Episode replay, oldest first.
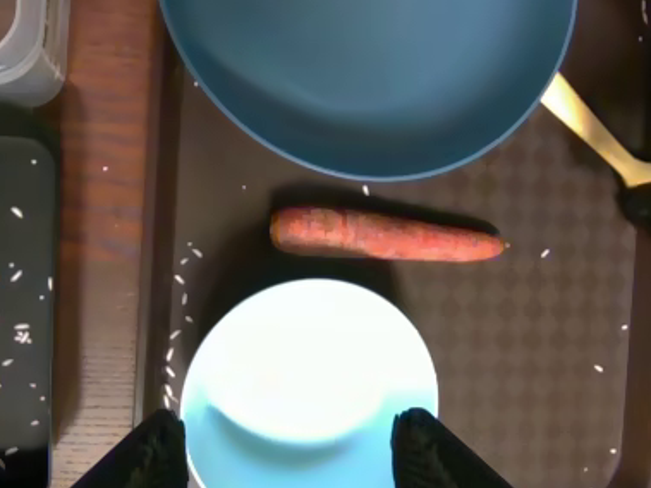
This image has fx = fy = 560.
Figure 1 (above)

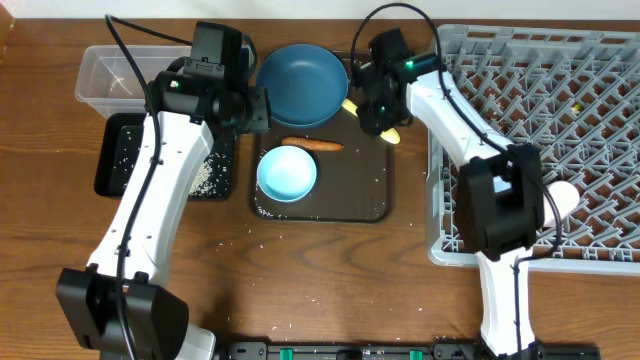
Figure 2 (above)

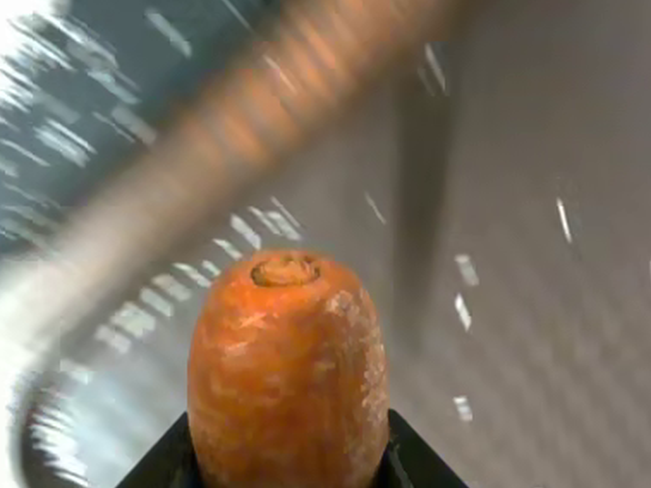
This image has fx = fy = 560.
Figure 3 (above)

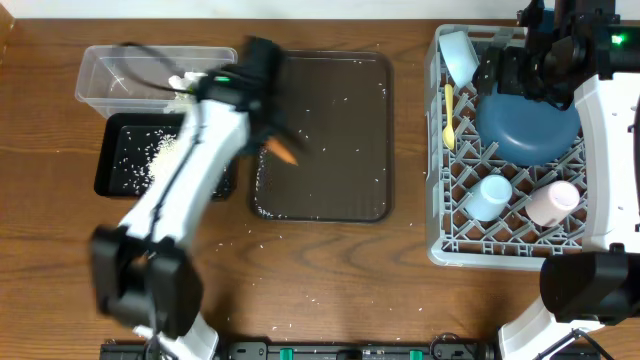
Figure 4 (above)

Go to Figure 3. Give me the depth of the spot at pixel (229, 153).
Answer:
22.9 centimeters
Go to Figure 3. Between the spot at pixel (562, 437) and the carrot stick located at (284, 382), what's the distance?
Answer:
26.4 centimeters
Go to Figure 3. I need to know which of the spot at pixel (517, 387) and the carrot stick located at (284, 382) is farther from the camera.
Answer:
the spot at pixel (517, 387)
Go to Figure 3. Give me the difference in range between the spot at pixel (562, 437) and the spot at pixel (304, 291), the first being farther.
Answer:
21.1 centimeters
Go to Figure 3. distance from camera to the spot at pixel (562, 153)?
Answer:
26.3 centimeters
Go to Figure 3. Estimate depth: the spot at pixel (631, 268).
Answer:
28.2 centimeters
